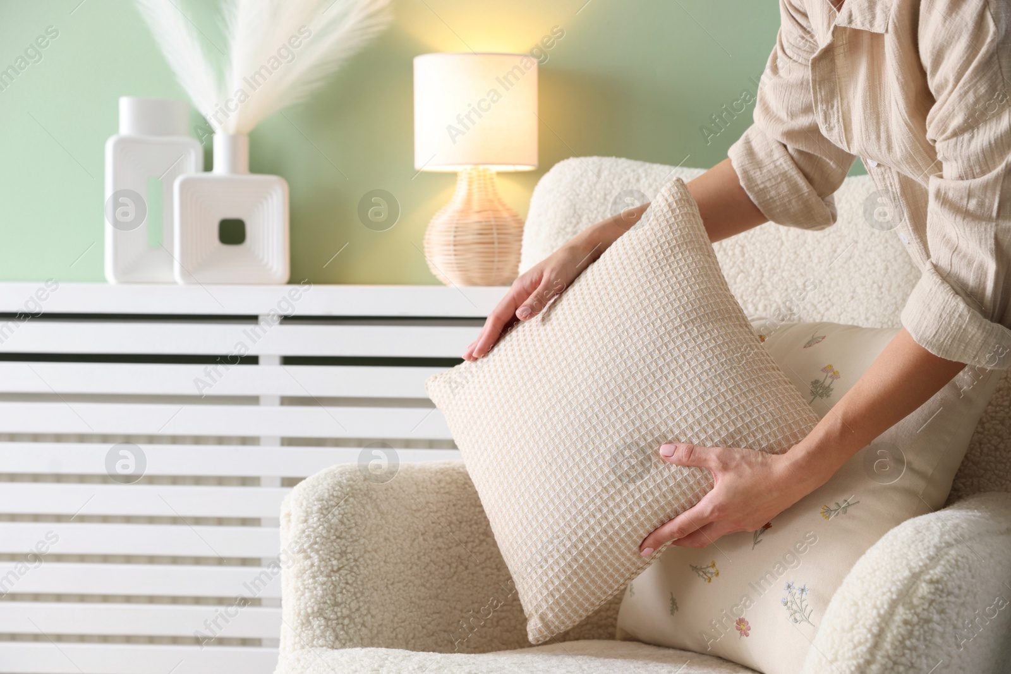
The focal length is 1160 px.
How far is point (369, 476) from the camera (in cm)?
126.2
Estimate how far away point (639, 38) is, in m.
2.009
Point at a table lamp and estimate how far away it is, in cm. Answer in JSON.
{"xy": [475, 148], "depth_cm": 184.8}
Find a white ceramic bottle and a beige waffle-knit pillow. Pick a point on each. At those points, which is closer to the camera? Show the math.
White ceramic bottle: pixel (146, 187), depth ≈ 198.7 cm
Beige waffle-knit pillow: pixel (614, 410), depth ≈ 114.7 cm
Depths: 114.7 < 198.7
Answer: beige waffle-knit pillow
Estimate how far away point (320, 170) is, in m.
2.067
